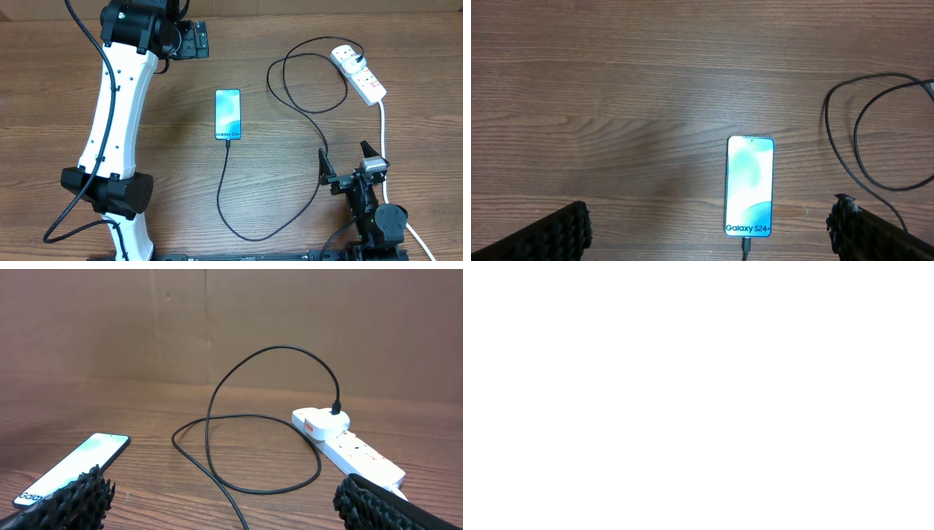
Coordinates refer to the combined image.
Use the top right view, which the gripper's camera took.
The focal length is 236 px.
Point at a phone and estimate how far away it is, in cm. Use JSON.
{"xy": [749, 186], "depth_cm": 37.2}
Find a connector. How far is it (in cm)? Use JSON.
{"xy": [745, 247], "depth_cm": 37.3}
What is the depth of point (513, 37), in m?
0.364
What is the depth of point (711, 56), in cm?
38.7
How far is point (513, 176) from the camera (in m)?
0.355
